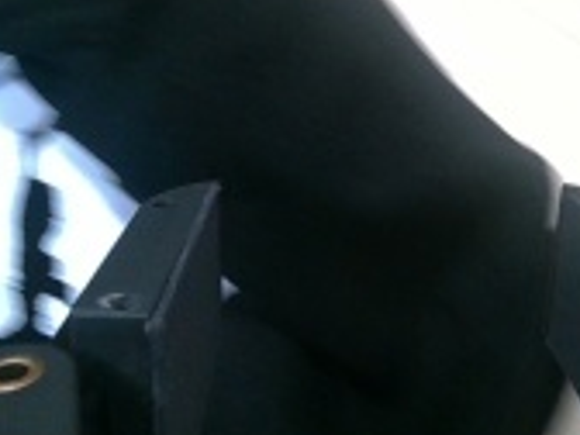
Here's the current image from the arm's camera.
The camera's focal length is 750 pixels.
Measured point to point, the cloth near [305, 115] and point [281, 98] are 0.7cm apart.
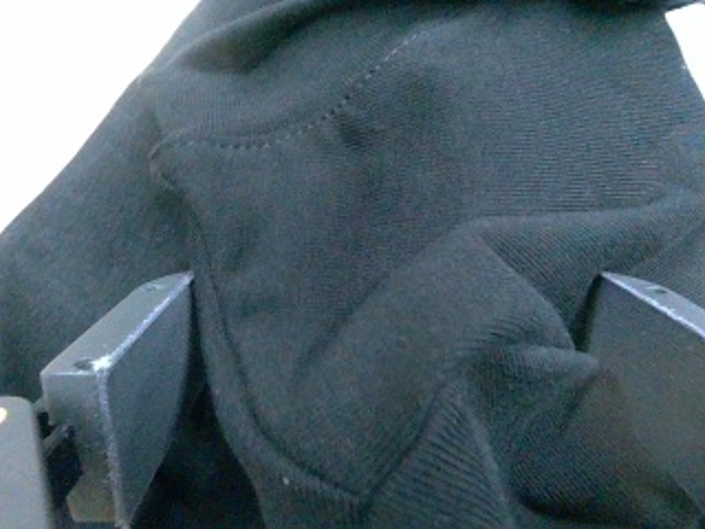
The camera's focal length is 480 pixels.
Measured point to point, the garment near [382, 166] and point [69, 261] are 7.8cm apart.
